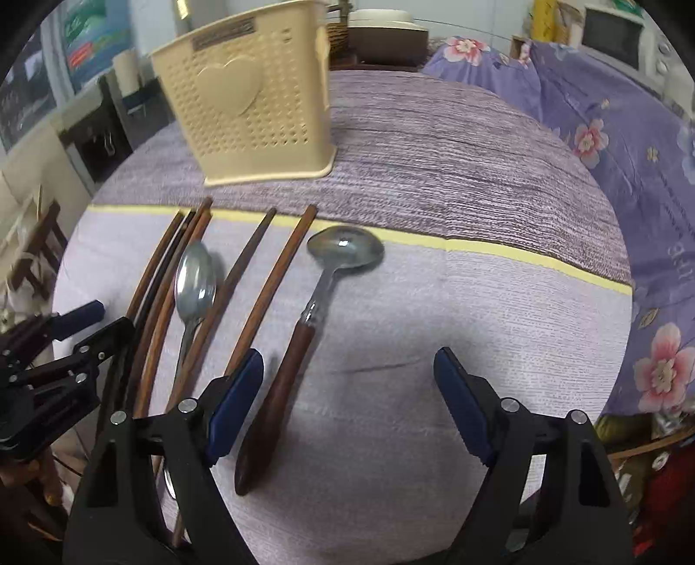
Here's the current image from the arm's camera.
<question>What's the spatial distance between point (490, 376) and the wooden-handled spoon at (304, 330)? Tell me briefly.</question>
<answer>Estimated: 0.099 m.</answer>
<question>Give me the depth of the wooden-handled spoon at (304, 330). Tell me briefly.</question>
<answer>About 0.135 m.</answer>
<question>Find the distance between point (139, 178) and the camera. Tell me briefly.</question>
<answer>Maybe 0.277 m.</answer>
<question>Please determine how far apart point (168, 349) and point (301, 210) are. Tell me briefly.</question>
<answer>Roughly 0.138 m.</answer>
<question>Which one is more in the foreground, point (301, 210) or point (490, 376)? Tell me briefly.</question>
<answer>It looks like point (490, 376) is nearer.</answer>
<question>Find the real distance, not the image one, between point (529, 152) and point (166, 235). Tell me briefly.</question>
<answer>About 0.399 m apart.</answer>
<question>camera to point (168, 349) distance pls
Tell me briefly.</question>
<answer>It's roughly 0.136 m from the lens.</answer>
